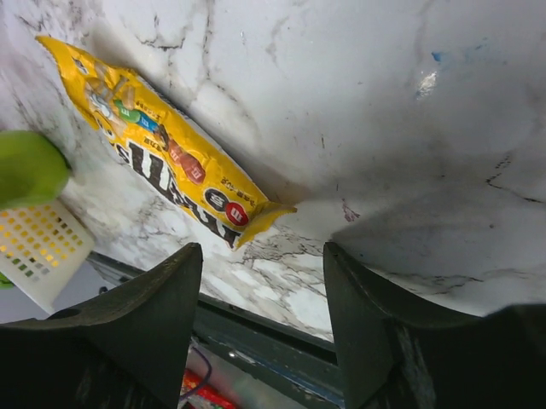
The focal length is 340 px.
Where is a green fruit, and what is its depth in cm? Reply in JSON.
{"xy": [35, 172], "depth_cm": 29.7}
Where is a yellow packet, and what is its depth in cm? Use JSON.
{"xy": [148, 132], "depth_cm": 15.1}
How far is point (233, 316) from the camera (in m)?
0.330
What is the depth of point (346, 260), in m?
0.118
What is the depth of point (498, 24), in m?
0.066
